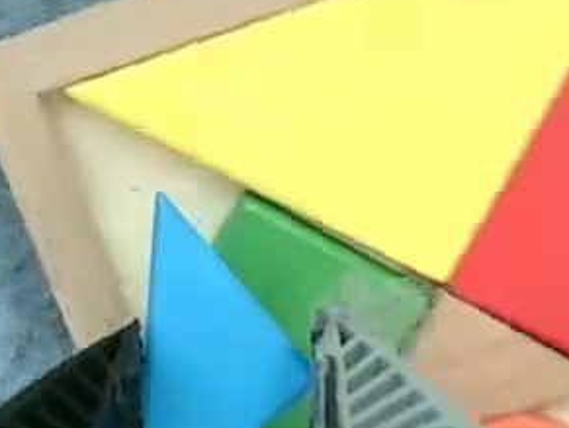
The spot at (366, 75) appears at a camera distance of 14.0 cm.
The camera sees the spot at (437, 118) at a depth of 14.2 cm.
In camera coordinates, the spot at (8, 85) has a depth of 13.6 cm.
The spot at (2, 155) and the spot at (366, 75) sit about 5.9 cm from each other.
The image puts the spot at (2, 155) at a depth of 13.8 cm.
